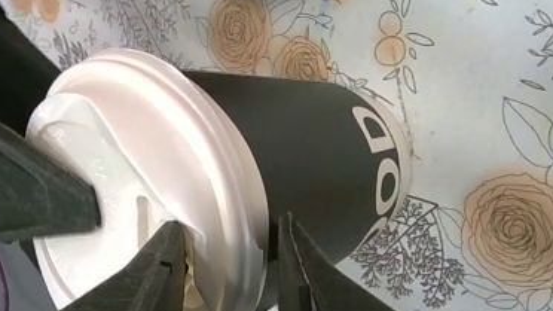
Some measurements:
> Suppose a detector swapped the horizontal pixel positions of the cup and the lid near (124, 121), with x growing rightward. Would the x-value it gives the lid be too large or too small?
too large
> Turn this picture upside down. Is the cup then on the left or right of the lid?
left
